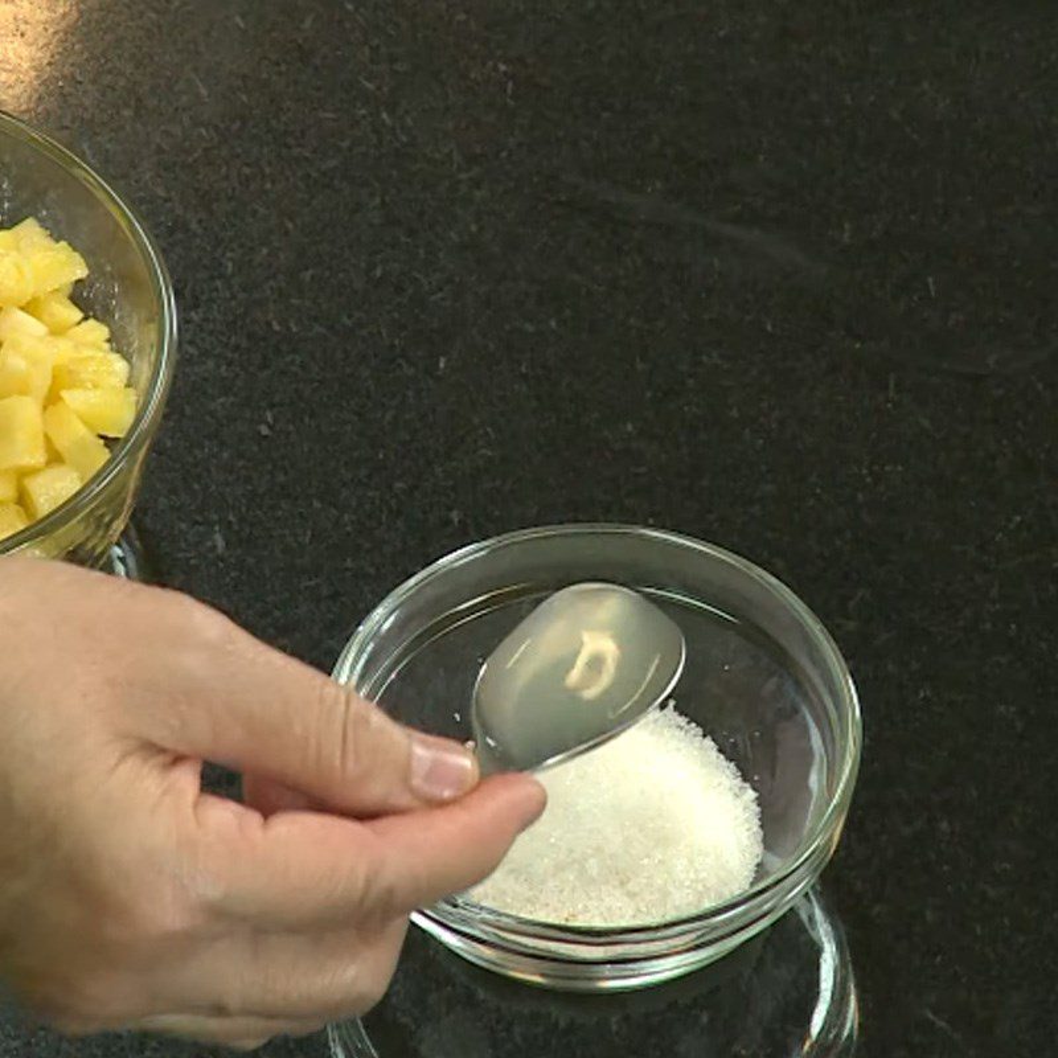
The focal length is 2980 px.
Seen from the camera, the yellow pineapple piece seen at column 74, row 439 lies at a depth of 656 millimeters.
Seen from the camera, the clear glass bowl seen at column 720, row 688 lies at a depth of 656 millimeters.
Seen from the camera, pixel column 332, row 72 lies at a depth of 794 millimeters.
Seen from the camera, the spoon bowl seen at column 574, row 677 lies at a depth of 627 millimeters.
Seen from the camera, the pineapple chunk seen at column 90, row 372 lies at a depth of 669 millimeters.
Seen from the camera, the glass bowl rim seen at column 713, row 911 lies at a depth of 585 millimeters.
